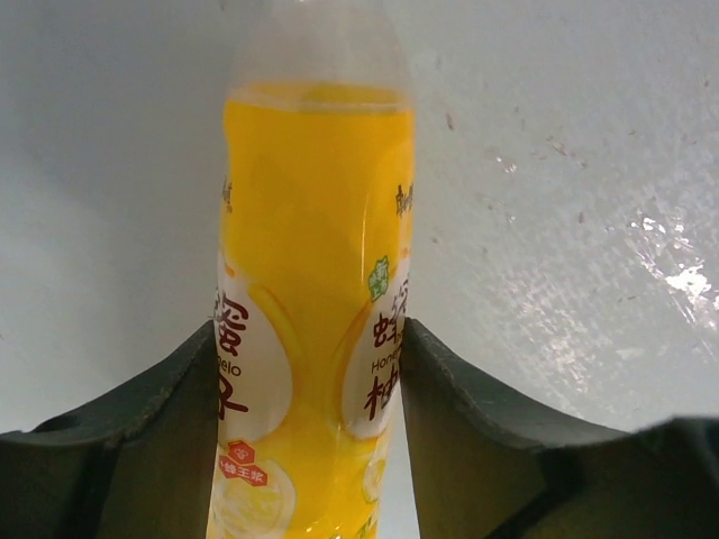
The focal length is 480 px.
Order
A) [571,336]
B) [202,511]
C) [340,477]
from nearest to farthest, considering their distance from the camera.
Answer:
[202,511] → [340,477] → [571,336]

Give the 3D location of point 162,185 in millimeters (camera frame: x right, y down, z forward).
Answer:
(-65, -28, 155)

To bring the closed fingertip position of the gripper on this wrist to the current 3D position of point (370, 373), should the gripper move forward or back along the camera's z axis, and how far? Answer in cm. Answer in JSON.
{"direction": "back", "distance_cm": 2.6}

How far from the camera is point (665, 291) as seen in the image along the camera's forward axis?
0.656ft

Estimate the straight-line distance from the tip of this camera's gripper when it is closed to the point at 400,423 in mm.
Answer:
93

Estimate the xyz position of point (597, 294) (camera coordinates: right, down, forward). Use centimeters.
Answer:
(9.3, 1.0, 19.7)

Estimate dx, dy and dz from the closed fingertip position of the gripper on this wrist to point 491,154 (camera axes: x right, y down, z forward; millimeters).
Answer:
(57, -56, 14)

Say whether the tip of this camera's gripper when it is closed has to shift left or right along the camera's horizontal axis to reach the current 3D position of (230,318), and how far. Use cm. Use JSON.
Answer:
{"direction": "left", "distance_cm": 1.8}

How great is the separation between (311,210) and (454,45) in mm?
76

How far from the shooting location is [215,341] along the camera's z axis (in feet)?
0.399

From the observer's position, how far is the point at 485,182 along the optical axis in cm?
16.8

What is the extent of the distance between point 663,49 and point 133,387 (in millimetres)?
174

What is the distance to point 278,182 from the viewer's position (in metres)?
0.106

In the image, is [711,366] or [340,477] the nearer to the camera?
[340,477]

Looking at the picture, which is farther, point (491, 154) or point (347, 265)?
point (491, 154)

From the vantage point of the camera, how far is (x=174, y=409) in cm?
8.5

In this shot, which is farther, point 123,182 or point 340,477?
point 123,182

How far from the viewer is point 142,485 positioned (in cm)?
7.0

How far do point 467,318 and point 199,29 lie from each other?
0.457 ft

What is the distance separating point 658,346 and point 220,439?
18.8 cm

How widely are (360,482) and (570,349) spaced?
0.121 metres

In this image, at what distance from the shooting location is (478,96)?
0.502ft

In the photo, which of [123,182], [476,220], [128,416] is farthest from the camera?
[476,220]

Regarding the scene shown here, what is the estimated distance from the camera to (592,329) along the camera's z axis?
0.676ft

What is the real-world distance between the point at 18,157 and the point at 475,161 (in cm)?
14.8

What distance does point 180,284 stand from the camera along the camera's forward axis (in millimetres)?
174

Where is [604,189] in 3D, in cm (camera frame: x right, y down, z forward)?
(8.5, -2.8, 17.4)
